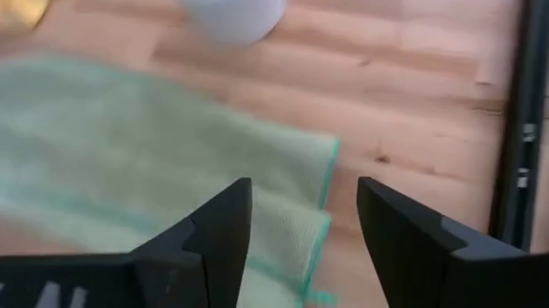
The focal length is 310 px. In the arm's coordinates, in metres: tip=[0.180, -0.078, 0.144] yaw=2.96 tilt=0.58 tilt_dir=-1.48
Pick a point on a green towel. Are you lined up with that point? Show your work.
Green towel: at (105, 149)
Going straight down, the gripper lands at: (323, 194)
Gap right in the picture: about -0.211 m
Gap up in the picture: about 0.044 m
Picture right, in the arm's axes = (cos(yaw), sin(yaw)) = (cos(2.96), sin(2.96)) = (-0.984, 0.181)
Picture up, in the arm's axes = (-sin(yaw), cos(yaw)) = (-0.181, -0.984)
Move = gap right * picture right + gap up * picture up = -0.211 * (-0.984, 0.181) + 0.044 * (-0.181, -0.984) = (0.200, -0.081) m
New position = tip + move = (0.180, -0.078) + (0.200, -0.081) = (0.380, -0.159) m
Length of the move = sqrt(0.200^2 + (-0.081)^2) = 0.216 m
Lined up (within 0.02 m)? 0.216 >= 0.02, so no
